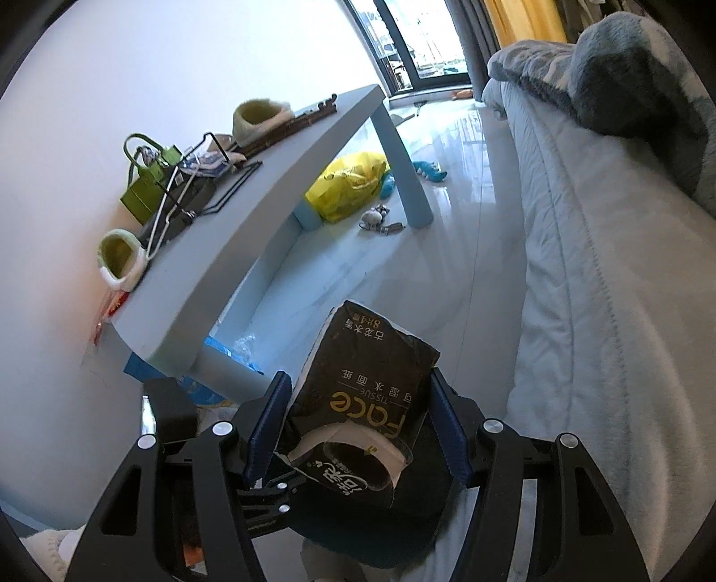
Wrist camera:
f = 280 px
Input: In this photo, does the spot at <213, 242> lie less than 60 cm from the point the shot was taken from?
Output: Yep
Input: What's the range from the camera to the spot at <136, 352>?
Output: 24.0 cm
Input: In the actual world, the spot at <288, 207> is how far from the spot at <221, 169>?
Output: 23.4 cm
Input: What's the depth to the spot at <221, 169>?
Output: 43.5 cm
